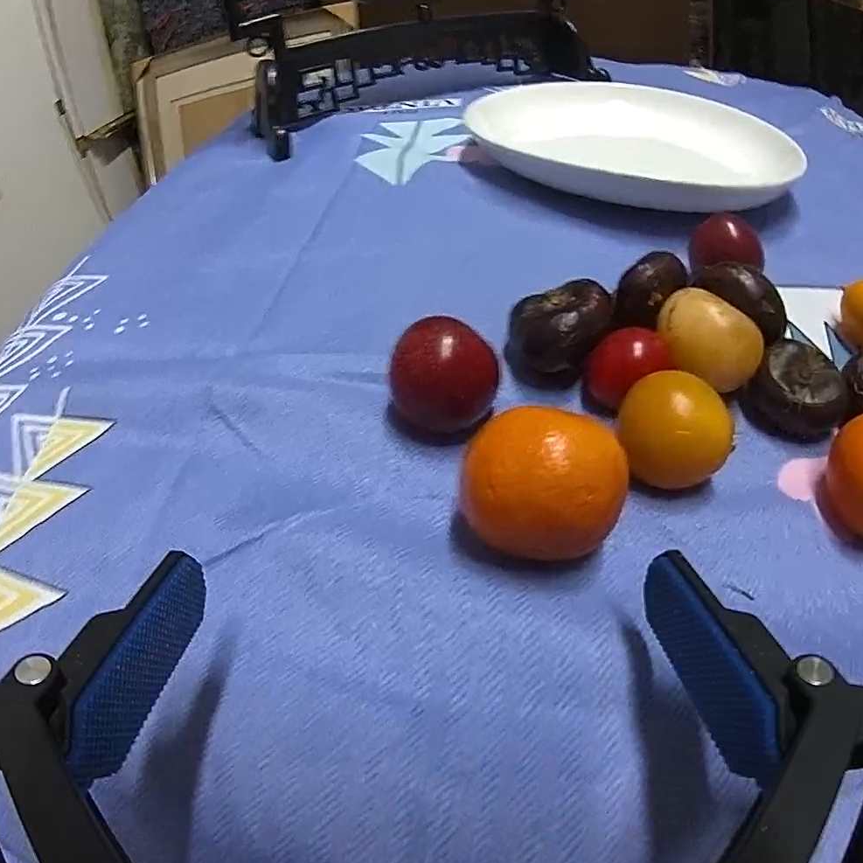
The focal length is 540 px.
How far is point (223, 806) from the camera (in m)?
0.10
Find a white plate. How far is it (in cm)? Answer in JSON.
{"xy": [631, 145], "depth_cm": 37.3}
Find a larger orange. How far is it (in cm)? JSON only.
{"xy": [544, 477], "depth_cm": 12.6}
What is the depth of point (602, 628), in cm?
13.0
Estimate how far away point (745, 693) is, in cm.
6.3
